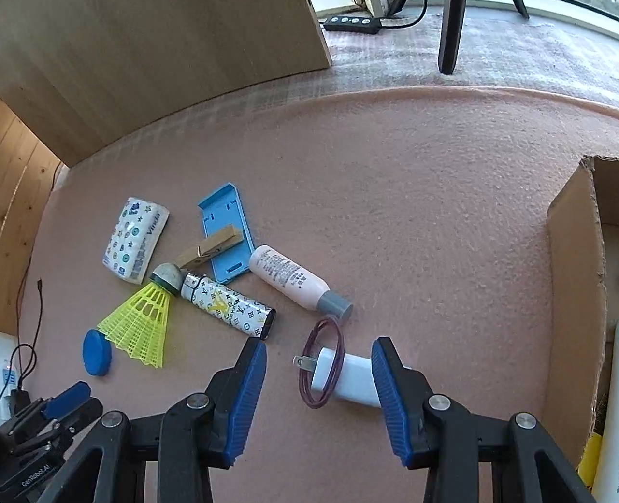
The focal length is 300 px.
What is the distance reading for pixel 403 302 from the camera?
0.549 ft

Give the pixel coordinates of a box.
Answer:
(575,271)

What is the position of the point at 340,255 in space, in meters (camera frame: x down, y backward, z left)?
(0.003, -0.190, -0.020)

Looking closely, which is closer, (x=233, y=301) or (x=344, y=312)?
(x=344, y=312)

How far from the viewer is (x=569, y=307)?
107 millimetres

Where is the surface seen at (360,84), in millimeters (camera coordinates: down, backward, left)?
(-152, -237, -45)

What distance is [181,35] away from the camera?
22.9 centimetres

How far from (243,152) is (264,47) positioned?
115 millimetres

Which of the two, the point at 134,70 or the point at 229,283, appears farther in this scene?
the point at 134,70

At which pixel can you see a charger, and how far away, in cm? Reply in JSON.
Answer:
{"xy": [349, 377], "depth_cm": 13.1}

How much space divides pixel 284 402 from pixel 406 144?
0.644ft

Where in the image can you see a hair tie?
(321, 362)

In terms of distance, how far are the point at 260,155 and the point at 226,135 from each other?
0.059 m

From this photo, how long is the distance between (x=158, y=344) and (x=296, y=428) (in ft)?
0.395

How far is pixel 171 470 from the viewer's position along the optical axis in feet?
0.158

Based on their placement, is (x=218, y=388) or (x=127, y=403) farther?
(x=127, y=403)

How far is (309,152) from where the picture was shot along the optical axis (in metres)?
0.227

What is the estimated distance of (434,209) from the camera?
17.8 cm

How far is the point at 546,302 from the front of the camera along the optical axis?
0.134 m

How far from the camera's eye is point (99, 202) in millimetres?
338
